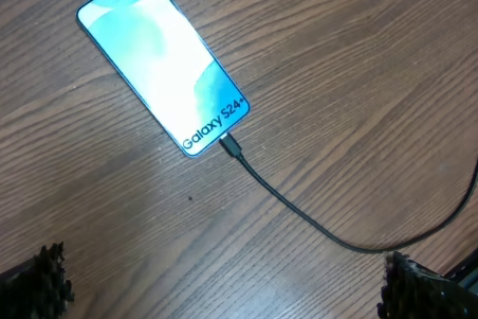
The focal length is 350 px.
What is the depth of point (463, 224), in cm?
39.6
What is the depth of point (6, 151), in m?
0.28
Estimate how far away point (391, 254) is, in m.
0.37
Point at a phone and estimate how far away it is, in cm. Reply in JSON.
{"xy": [134, 22], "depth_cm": 29.3}
